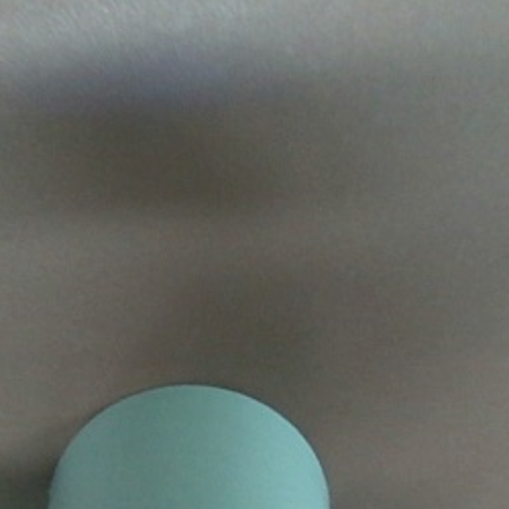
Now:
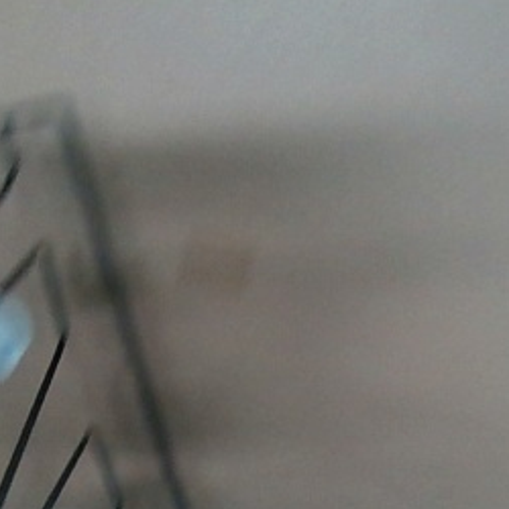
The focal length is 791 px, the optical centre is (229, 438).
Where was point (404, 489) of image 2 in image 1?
out of view
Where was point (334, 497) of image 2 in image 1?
out of view
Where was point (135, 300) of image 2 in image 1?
out of view
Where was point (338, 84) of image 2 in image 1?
out of view
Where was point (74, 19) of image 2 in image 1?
out of view
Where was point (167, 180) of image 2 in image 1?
out of view
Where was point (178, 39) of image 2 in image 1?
out of view
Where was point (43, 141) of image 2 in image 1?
out of view
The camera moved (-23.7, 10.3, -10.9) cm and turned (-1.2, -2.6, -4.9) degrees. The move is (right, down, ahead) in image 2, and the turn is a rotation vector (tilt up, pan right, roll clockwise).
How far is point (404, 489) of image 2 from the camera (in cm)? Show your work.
In image 1: out of view, so can't triangulate
Depth by eye ≈ 38.8 cm
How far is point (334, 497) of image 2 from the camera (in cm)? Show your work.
In image 1: out of view, so can't triangulate
Depth by eye ≈ 39.1 cm
